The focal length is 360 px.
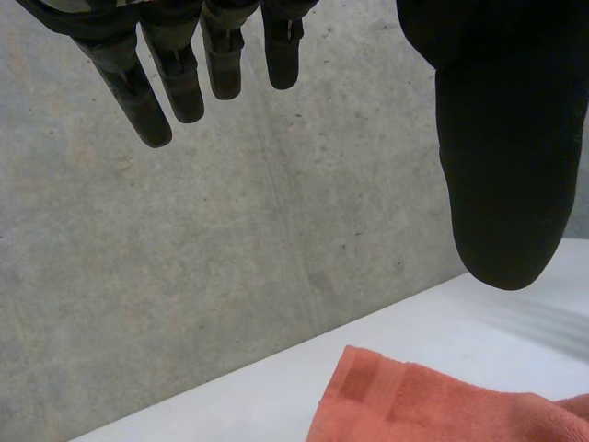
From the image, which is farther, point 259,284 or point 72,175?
point 259,284

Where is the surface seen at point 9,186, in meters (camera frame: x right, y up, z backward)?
(-0.441, 0.058, -0.552)

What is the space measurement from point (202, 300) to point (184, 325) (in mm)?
53

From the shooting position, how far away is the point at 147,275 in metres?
0.619

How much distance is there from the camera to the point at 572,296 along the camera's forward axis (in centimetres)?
62.6

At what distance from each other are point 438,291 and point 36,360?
75.2 cm

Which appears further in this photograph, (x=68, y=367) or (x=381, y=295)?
(x=381, y=295)

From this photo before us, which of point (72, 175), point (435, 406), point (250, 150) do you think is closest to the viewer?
point (435, 406)

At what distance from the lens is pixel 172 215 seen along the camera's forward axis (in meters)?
0.629

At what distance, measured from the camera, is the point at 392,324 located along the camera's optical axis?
2.252ft

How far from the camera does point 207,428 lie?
52.4cm

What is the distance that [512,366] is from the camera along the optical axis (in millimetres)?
503

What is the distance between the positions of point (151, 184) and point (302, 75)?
1.144 feet

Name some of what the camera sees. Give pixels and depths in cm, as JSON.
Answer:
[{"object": "towel", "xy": [442, 405], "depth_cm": 39.9}]

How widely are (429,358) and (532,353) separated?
14.4 centimetres

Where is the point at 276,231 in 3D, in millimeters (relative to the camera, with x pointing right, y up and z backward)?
(-36, -14, -689)

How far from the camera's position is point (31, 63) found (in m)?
0.556

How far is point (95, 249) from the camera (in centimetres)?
59.2
